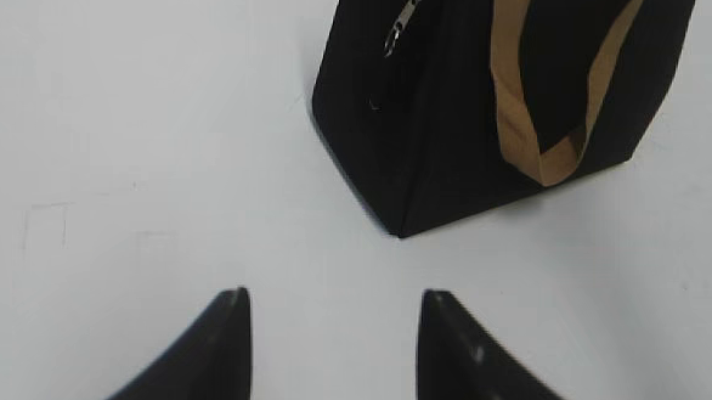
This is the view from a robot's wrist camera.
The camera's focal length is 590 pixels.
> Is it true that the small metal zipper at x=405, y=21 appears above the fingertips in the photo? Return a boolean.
true
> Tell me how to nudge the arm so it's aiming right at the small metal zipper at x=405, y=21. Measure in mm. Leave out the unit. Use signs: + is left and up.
(-42, 34)
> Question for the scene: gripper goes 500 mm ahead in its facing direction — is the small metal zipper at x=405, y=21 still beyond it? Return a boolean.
false
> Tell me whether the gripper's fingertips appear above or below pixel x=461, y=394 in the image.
above
